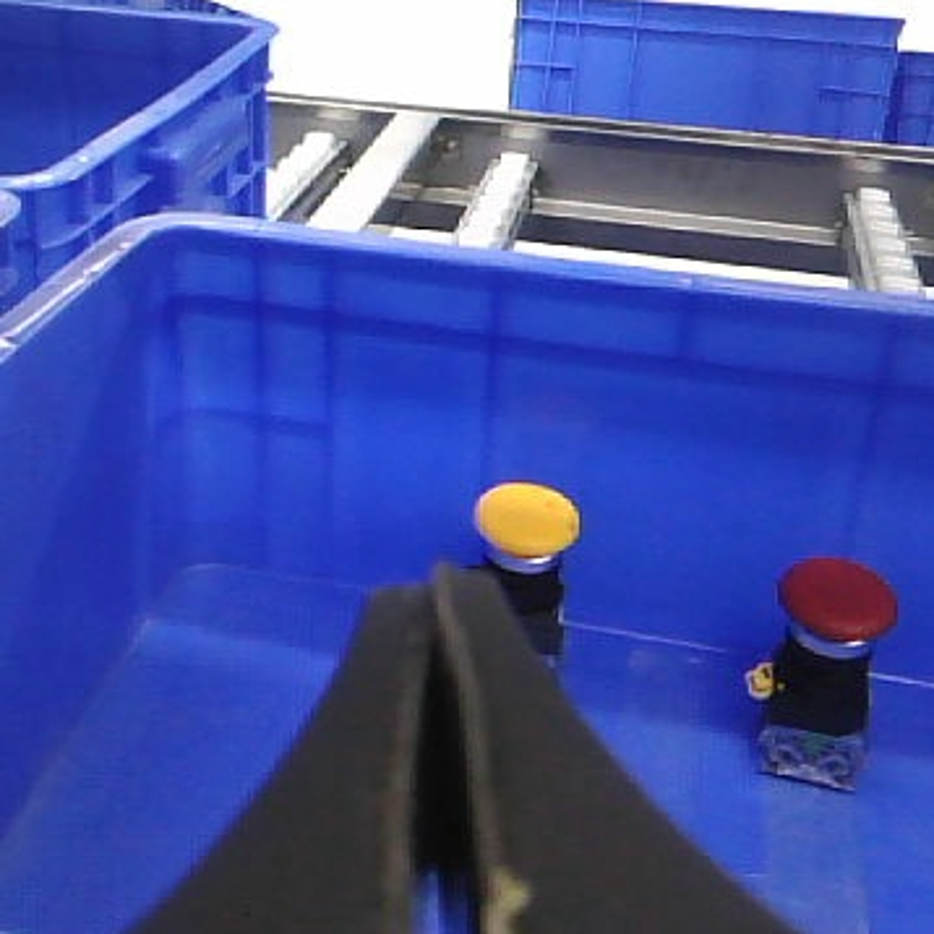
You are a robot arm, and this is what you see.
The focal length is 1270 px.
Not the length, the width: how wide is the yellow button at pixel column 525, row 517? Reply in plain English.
Something like 3.5 cm.
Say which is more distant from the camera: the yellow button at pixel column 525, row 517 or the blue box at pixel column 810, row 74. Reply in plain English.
The more distant is the blue box.
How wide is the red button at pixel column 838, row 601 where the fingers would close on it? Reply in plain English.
Approximately 3.6 cm.
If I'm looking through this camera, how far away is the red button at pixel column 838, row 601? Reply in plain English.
About 41.0 cm from the camera.
